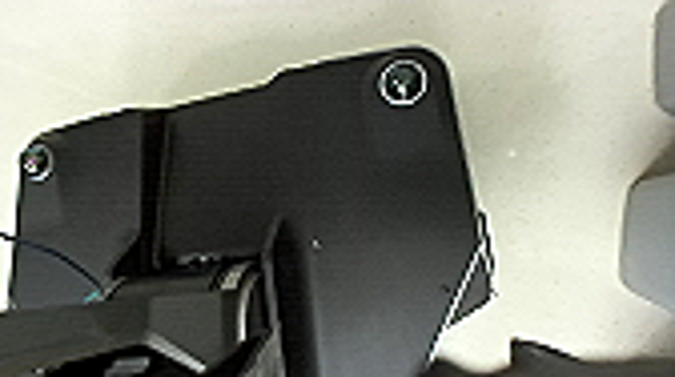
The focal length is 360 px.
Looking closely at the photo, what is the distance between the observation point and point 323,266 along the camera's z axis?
403 mm

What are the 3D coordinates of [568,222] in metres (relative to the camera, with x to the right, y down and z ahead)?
(0.389, 0.058, 0.609)

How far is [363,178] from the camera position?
41.3 centimetres

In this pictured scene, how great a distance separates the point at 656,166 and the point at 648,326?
0.258 meters

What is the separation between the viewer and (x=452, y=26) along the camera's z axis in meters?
0.678

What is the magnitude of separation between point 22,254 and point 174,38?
53.2cm

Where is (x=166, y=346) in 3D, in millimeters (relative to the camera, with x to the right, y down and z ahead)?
(-150, 141, 320)

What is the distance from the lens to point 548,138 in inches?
24.68

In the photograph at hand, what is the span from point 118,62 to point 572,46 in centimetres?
94.0

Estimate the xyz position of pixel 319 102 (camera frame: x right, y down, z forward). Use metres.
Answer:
(-0.021, -0.104, 0.439)

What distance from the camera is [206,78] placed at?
79.0 centimetres

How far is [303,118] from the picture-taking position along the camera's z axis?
443mm

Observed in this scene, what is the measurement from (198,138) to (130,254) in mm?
179

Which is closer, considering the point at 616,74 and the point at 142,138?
the point at 142,138

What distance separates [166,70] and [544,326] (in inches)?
35.55

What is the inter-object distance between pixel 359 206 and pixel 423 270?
9.7cm

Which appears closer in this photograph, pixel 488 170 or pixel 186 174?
pixel 186 174

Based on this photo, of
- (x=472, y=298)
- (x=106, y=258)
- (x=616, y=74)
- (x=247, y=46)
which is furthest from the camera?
(x=247, y=46)

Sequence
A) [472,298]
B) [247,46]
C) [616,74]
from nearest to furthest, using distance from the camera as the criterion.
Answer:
[472,298] < [616,74] < [247,46]

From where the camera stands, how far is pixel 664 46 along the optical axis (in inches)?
23.47

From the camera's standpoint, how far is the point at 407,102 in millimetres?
413

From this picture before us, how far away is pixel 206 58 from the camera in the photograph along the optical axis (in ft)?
2.601

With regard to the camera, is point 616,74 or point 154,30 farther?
point 154,30
